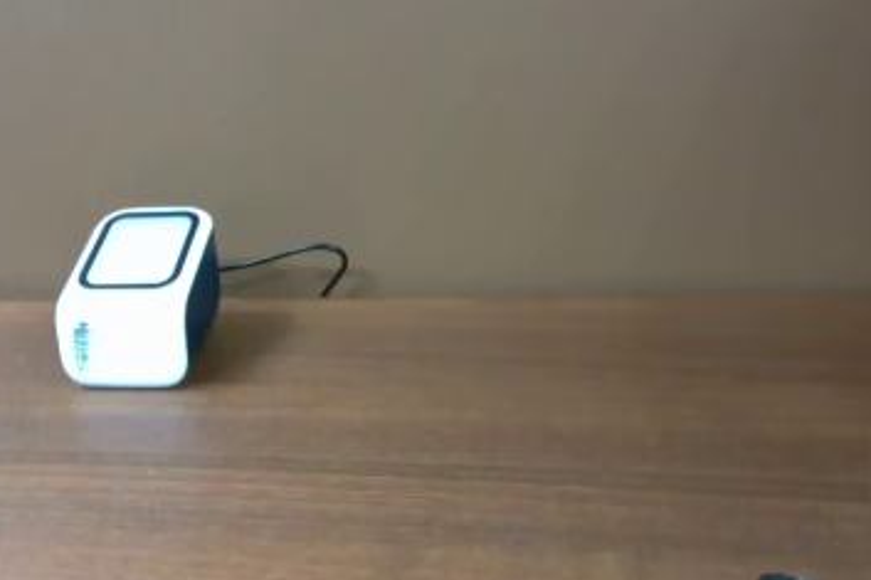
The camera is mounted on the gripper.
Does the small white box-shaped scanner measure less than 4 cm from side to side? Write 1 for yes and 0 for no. 0
